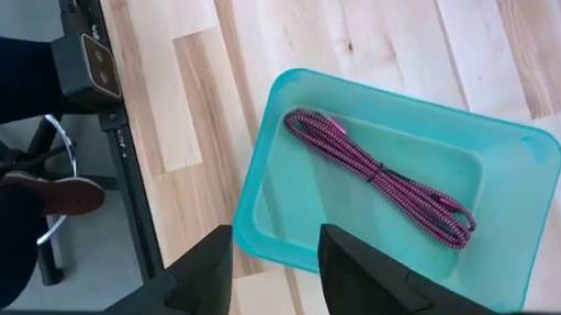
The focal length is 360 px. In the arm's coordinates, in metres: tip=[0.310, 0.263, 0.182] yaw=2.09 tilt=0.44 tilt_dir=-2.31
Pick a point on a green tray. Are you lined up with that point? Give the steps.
Green tray: pixel (502, 155)
Where the gripper would land: (288, 214)
Gap right in the image ≈ 0.159 m
Gap up in the image ≈ 0.044 m
Image right, in the arm's axes = (cos(yaw), sin(yaw)) = (cos(2.09), sin(2.09)) = (-0.496, 0.868)
Image up, in the arm's axes = (-sin(yaw), cos(yaw)) = (-0.868, -0.496)
Move = gap right × image right + gap up × image up = 0.159 × (-0.496, 0.868) + 0.044 × (-0.868, -0.496) = (-0.117, 0.116) m
Target = tip + move = (0.310, 0.263) + (-0.117, 0.116) = (0.193, 0.379) m
Distance to move = √((-0.117)² + 0.116²) = 0.165 m
Lined up (within 0.02 m)? 0.165 ≥ 0.02, so no
